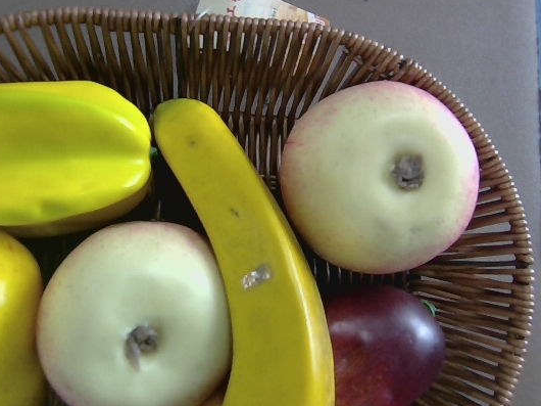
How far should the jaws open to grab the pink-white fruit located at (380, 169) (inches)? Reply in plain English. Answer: The real width of the pink-white fruit located at (380, 169) is roughly 2.9 in.
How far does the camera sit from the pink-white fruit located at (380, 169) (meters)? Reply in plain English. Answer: Relative to the camera, the pink-white fruit located at (380, 169) sits at a depth of 0.174 m.
